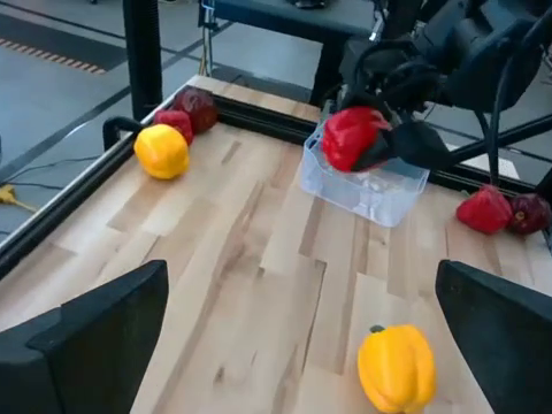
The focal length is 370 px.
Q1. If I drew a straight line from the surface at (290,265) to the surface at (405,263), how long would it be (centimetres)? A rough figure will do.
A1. 18 centimeters

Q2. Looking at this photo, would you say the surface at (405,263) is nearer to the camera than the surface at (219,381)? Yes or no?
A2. No

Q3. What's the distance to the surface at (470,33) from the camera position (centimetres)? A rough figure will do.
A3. 31 centimeters

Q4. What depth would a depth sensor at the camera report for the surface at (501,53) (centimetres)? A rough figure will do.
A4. 29 centimeters

